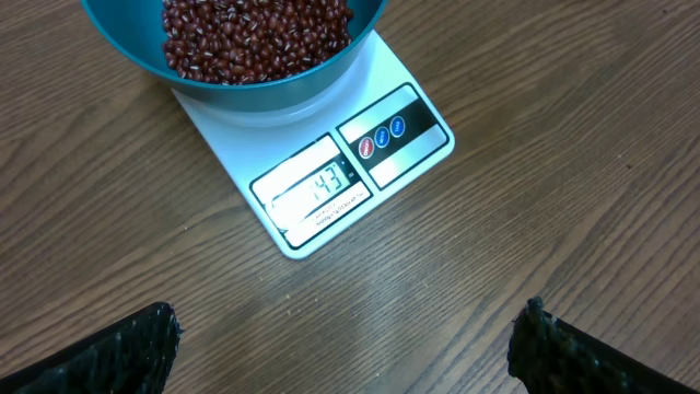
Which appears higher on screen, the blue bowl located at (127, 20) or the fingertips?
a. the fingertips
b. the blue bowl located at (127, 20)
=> b.
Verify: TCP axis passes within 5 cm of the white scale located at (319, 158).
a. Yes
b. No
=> a.
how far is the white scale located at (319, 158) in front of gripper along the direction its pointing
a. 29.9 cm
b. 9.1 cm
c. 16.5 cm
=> c.
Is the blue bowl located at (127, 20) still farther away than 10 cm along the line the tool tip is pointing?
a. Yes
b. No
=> a.
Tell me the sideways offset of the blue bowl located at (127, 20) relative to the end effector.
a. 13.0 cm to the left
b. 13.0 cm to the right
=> a.
